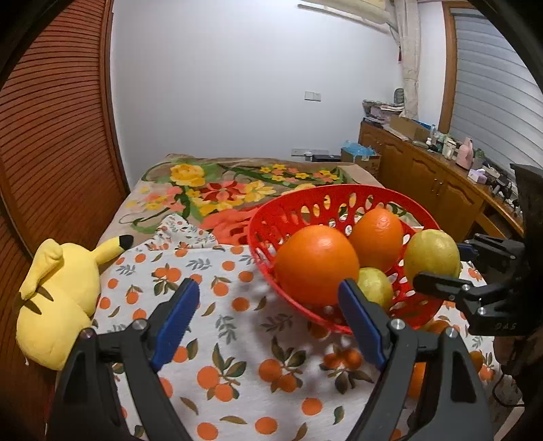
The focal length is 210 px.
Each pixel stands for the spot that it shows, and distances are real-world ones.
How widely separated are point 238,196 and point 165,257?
27.63 inches

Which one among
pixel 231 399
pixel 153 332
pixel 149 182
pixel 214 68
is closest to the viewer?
pixel 153 332

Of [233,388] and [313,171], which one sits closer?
[233,388]

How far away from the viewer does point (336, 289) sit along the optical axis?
172mm

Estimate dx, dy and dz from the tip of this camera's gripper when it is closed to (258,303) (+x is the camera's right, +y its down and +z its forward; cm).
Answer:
(-1.4, 6.2, 11.4)

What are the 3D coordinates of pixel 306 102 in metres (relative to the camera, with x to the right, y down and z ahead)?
(0.359, -1.197, 1.753)

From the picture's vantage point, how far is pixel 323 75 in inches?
62.31

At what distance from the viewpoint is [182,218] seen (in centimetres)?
78.0

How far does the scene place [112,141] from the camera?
2.585 feet

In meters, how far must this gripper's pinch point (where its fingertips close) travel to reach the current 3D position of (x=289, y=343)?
0.122

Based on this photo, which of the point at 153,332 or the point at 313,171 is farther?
the point at 313,171

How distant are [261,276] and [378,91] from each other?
240.5cm

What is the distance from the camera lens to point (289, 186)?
3.533ft

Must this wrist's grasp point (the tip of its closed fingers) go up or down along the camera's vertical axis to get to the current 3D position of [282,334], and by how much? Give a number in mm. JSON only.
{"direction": "down", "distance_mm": 88}

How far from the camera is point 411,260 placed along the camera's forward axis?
150 millimetres

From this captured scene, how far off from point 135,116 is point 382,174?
96.23 inches

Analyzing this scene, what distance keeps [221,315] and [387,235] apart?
0.720 feet

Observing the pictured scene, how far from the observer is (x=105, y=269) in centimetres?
47.9

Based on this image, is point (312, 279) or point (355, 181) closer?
point (312, 279)

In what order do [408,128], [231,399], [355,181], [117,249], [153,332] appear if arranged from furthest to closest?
1. [408,128]
2. [355,181]
3. [117,249]
4. [231,399]
5. [153,332]

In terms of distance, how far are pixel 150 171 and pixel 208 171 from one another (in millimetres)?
346

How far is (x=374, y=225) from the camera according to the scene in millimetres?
229

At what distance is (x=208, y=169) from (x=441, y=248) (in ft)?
3.853

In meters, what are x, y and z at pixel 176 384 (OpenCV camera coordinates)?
(-0.096, 0.164, 0.152)

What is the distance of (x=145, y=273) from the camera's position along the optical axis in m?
0.265

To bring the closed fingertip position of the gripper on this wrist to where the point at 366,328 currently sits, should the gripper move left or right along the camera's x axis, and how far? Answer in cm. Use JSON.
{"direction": "right", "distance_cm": 4.1}

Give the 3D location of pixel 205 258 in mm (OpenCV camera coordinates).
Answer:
(-95, 50, 299)
